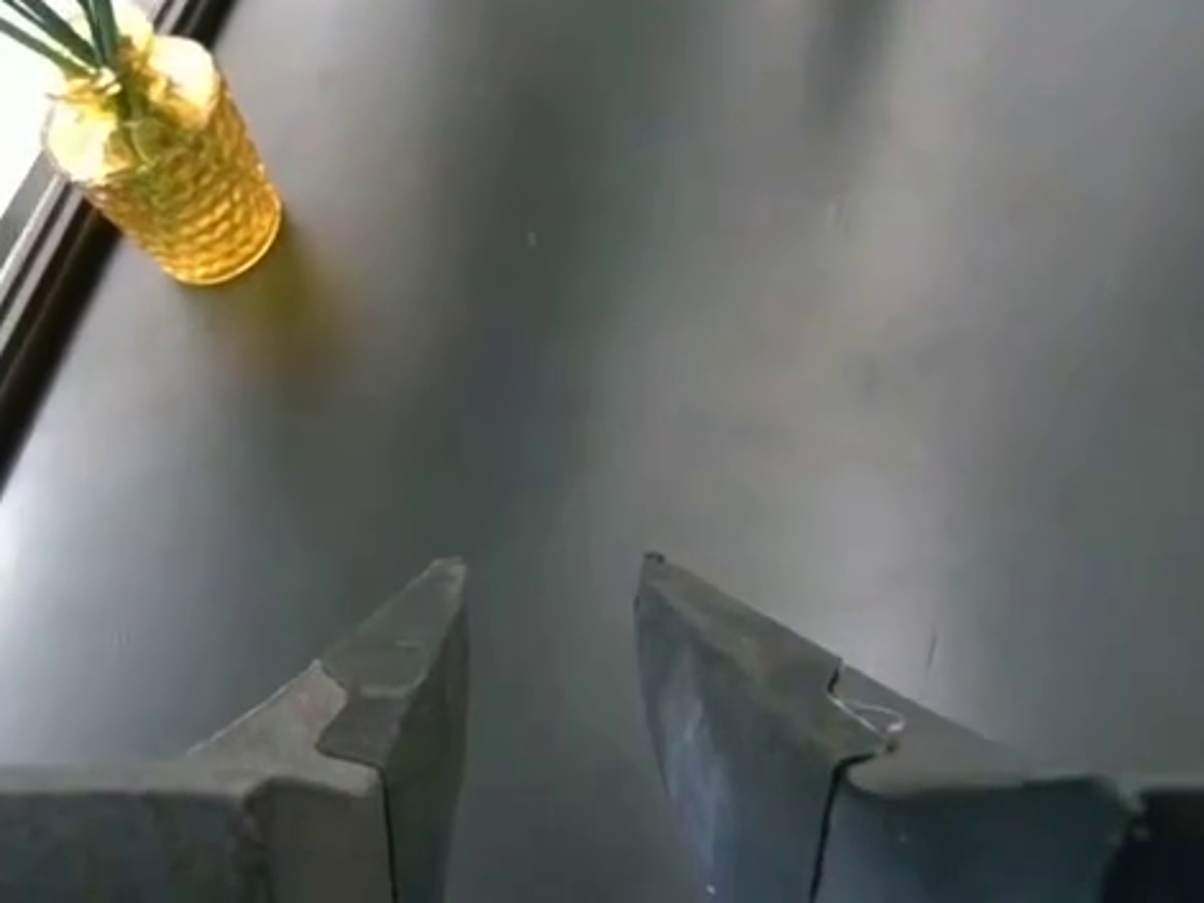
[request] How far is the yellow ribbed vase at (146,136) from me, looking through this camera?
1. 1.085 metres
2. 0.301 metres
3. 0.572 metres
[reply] 2.
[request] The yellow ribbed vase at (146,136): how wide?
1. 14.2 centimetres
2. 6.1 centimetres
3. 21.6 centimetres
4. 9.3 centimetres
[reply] 4.
